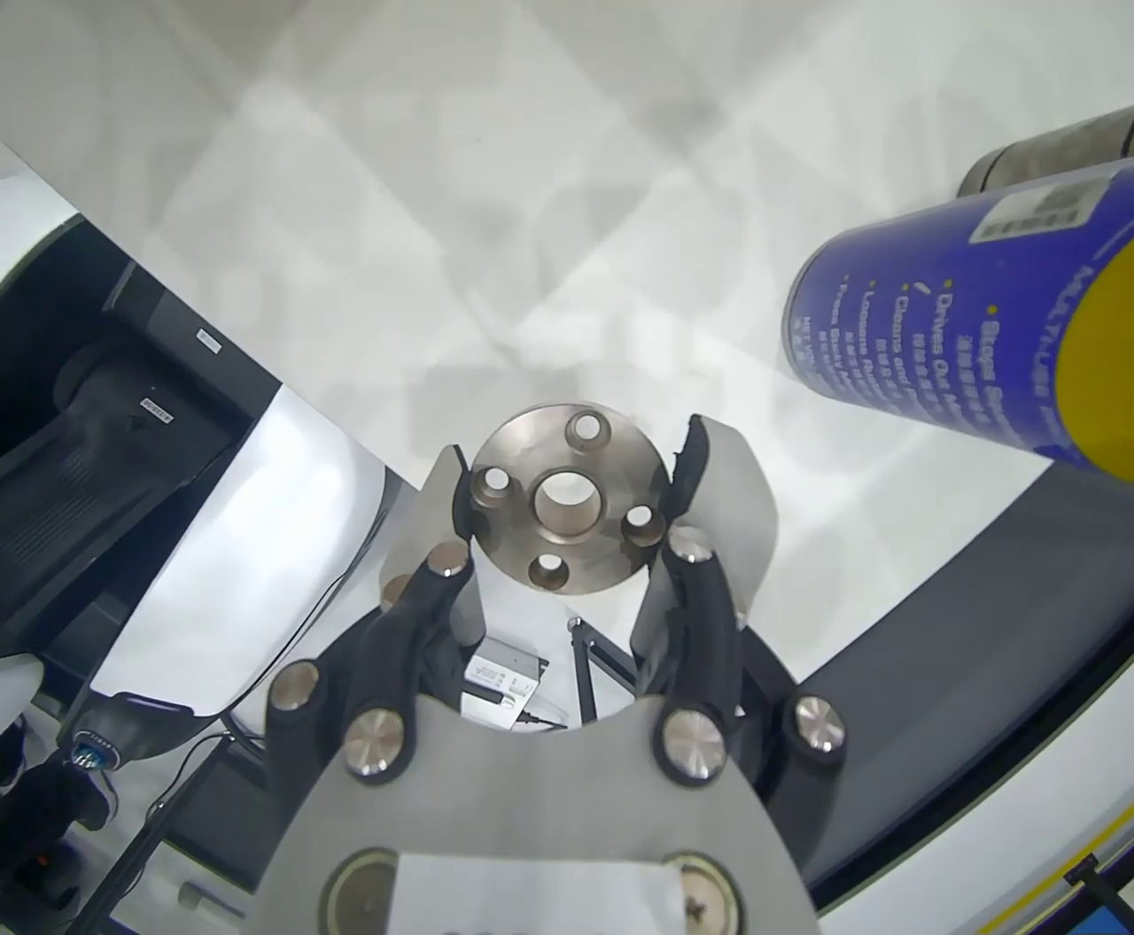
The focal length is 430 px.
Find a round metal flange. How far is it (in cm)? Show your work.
Location: (545, 505)
Opposite edges: (570, 404), (570, 593)
Span in the image = 593 - 404 = 189 px
True span ~ 5.1 cm
Distance = focal length * true span / span in the image = 430 * 5.1 / 189 = 11.6 cm
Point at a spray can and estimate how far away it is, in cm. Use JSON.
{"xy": [986, 316], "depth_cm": 8.0}
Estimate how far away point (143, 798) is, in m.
0.923
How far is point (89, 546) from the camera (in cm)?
44.5
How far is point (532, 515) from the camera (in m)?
0.112
